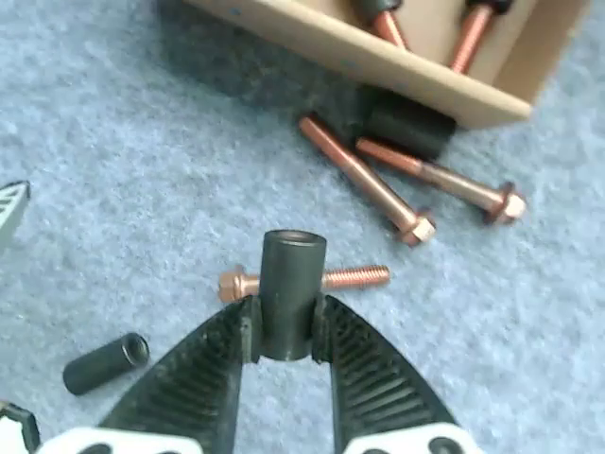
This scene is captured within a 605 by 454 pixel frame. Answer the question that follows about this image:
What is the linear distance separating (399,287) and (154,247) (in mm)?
113

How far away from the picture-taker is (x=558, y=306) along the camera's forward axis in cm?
19.3

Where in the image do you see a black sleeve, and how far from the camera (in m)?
[290,285], 0.115 m

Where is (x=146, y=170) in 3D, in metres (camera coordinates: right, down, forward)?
(-0.074, -0.025, 0.189)

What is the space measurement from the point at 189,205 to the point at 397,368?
12.8 cm

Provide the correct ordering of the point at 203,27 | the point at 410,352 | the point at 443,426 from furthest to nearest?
the point at 410,352 → the point at 203,27 → the point at 443,426

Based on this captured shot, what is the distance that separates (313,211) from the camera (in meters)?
0.19

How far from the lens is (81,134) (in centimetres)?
18.7

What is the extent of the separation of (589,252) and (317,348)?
143mm

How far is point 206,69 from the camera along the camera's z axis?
0.18 meters

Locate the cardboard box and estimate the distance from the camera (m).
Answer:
(378, 61), 0.138 m

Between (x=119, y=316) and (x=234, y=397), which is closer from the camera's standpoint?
(x=234, y=397)

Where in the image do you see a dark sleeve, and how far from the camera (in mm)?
[406, 126], 168 mm

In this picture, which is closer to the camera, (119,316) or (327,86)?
(327,86)

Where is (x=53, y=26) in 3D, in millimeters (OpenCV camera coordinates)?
(-110, -85, 180)

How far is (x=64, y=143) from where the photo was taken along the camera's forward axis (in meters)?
0.19

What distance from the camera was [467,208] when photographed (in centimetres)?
18.7

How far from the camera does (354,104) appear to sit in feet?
0.60

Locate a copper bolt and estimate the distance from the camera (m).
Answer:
[354, 276], 0.187 m

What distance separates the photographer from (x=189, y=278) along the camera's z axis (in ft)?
0.65

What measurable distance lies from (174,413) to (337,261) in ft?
0.39
